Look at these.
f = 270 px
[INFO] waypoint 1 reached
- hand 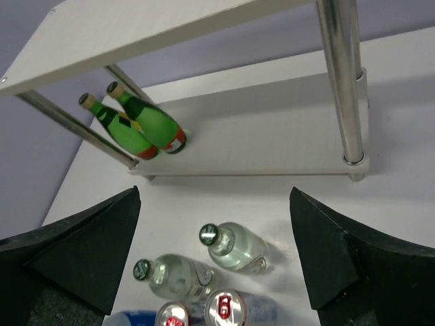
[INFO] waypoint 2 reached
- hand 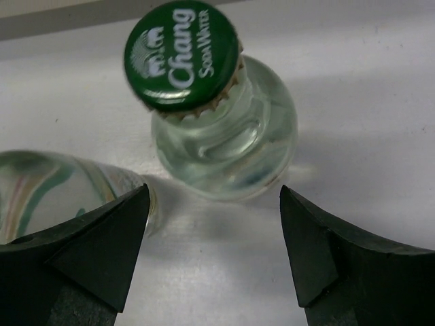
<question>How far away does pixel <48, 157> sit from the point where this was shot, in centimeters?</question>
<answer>It's 12.8 cm away.</answer>
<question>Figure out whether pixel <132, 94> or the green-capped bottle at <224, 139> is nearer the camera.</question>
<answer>Closer: the green-capped bottle at <224, 139></answer>
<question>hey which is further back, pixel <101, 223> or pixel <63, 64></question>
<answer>Pixel <63, 64> is farther.</answer>
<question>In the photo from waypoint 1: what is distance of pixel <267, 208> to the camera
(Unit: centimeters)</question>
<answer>Roughly 48.7 cm.</answer>
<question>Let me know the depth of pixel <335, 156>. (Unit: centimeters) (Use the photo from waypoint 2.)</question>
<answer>About 20.9 cm from the camera.</answer>
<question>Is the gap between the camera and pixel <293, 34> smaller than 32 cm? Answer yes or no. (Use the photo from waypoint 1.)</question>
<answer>no</answer>
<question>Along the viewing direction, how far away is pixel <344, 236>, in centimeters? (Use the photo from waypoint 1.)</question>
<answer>Maybe 8.0 cm.</answer>
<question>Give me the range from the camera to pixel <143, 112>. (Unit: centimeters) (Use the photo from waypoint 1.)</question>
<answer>48.2 cm, roughly.</answer>
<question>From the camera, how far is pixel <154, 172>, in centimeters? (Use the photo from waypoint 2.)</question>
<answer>Somewhere near 23.3 cm.</answer>
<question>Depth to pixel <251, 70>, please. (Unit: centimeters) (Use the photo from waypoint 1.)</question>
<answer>67.4 cm.</answer>
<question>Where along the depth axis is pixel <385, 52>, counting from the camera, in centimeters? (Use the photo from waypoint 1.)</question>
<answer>It's about 52.5 cm away.</answer>
